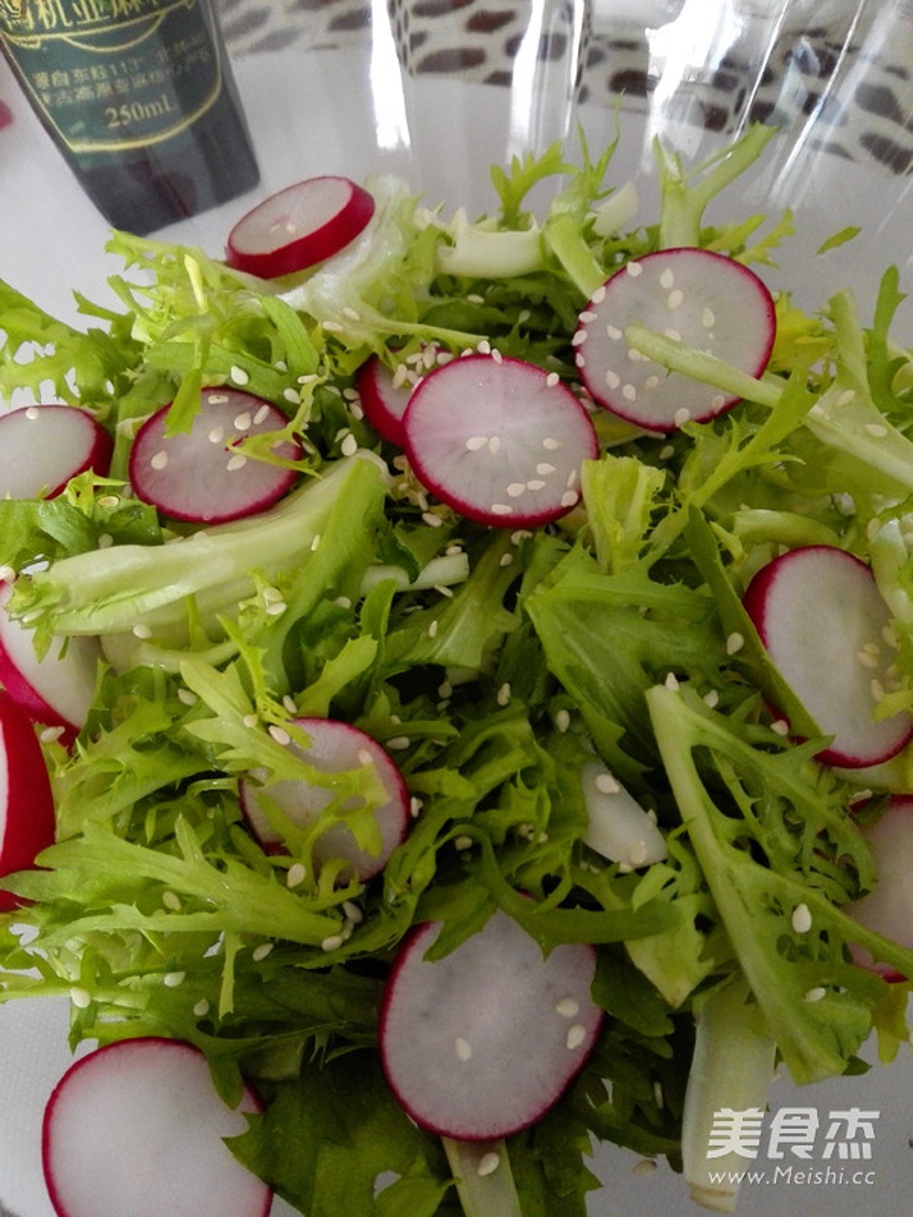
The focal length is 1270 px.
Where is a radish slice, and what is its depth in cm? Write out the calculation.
Pixel: (487, 1030)
Edges: (396, 1094), (591, 948)
Span in pixels = √((591 - 396)² + (1094 - 948)²) = 244 px
True span ≈ 2.7 cm
Distance from the camera = focal length · true span / span in pixels = 1270 · 2.7 / 244 = 14.1 cm
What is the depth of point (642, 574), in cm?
14.4
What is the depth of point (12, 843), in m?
0.153
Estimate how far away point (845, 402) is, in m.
0.165
